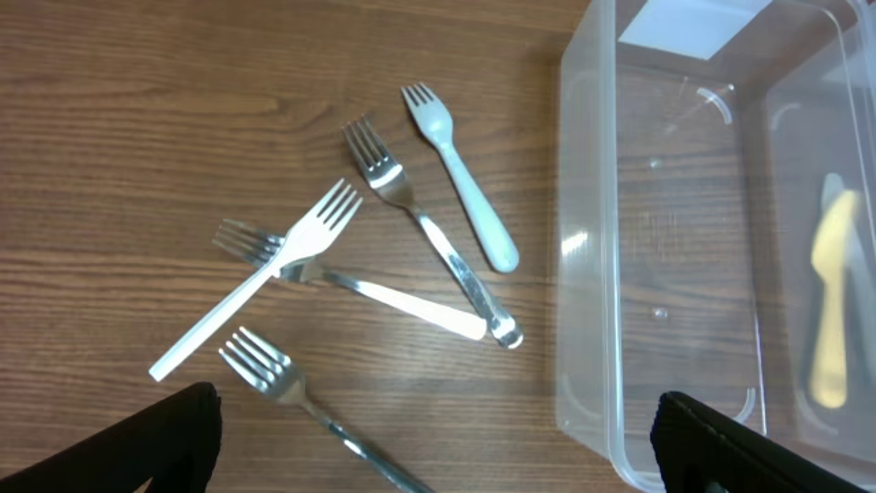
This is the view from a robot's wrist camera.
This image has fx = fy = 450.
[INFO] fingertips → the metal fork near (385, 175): 24 cm.
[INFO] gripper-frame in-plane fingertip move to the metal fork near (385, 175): Left: 4 cm; down: 2 cm.
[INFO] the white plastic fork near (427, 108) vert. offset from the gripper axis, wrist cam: Up: 2 cm.
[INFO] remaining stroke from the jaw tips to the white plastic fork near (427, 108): 27 cm.
